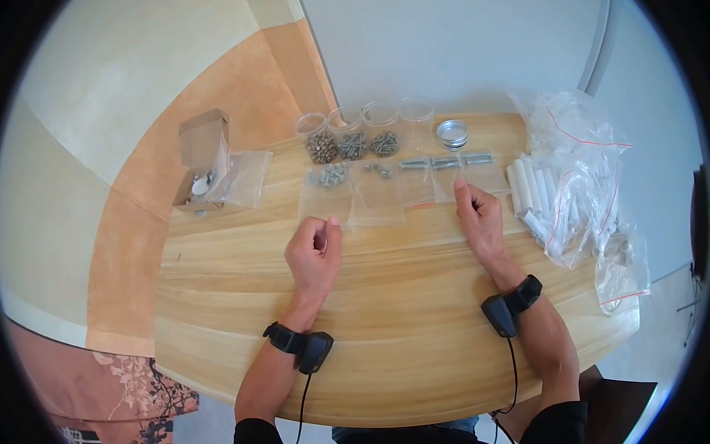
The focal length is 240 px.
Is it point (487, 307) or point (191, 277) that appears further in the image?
point (191, 277)

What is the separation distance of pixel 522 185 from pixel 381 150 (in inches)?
11.16

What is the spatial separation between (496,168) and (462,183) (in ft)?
0.500

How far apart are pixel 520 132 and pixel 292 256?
545 mm

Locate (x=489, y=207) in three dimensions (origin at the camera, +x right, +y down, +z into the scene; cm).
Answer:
(18.7, -2.0, 28.5)

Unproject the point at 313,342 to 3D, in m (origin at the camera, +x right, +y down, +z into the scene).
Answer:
(-0.058, 0.169, 0.293)

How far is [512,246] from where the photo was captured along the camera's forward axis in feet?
1.104

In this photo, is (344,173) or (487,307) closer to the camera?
(487,307)

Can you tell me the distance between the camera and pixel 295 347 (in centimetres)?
30.2

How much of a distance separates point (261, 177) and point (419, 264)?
1.195 feet

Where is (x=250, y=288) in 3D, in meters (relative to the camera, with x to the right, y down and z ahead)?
(-0.194, 0.124, 0.393)

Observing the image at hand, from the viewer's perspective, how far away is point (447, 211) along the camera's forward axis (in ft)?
1.252

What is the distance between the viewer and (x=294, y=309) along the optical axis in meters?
0.318

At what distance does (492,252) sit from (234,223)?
0.492 meters

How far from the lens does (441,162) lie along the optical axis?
0.410 meters

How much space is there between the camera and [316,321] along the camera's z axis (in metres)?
0.344

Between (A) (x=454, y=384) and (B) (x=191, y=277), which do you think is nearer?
(A) (x=454, y=384)

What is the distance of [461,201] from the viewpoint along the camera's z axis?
0.302m

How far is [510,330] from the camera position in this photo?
0.836 ft

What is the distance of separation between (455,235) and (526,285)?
0.149 meters

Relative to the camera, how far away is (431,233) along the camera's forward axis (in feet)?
1.224
